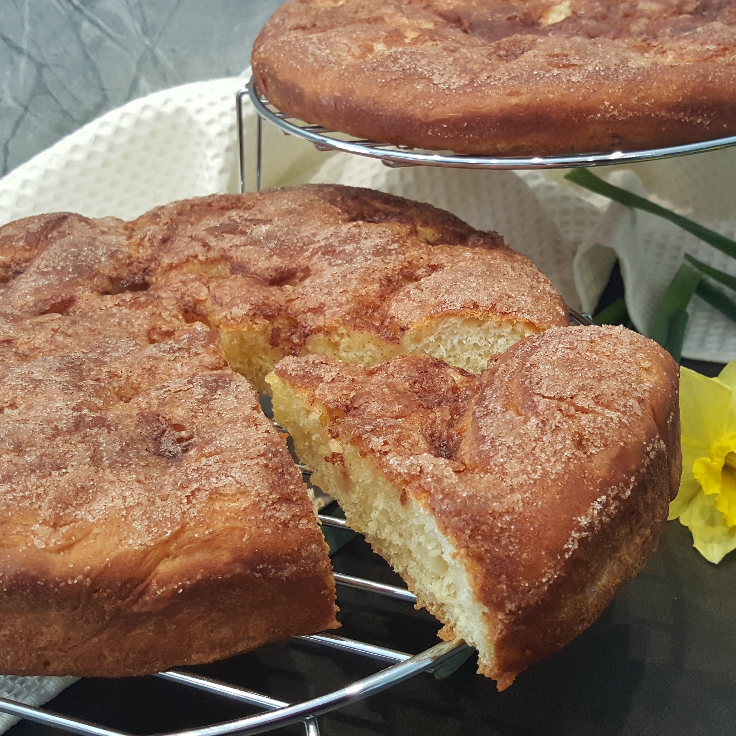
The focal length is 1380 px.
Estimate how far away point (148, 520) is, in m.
0.368
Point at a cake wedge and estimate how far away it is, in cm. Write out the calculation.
Pixel: (500, 476)
Edges: (276, 417), (666, 505)
Span in the image = √((666 - 276)² + (505 - 417)²) = 400 px
True span ≈ 11.4 cm
Distance = focal length · true span / span in the image = 1380 · 11.4 / 400 = 39.3 cm
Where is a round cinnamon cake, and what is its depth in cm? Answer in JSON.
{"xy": [109, 425], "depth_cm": 40.1}
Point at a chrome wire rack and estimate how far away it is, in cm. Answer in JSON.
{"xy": [621, 158], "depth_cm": 46.7}
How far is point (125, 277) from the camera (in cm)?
49.7
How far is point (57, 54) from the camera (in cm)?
62.5
